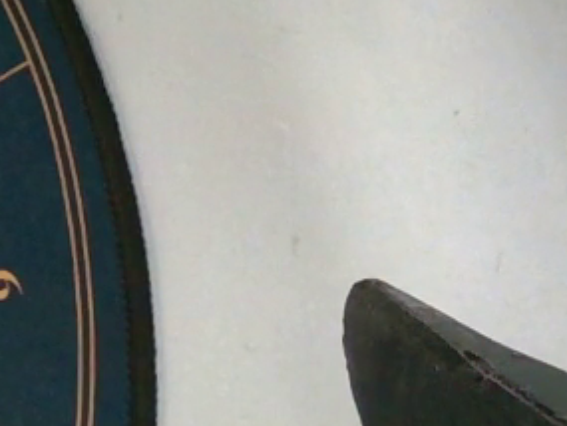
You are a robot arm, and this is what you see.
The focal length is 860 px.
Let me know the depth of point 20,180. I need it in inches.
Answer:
12.4 inches
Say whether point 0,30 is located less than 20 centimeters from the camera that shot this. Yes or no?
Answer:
no
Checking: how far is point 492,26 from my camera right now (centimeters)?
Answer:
26.5 centimeters
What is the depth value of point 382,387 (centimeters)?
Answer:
13.3 centimeters
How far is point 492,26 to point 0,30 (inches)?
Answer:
6.9 inches
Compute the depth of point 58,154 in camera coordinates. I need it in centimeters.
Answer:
30.8 centimeters
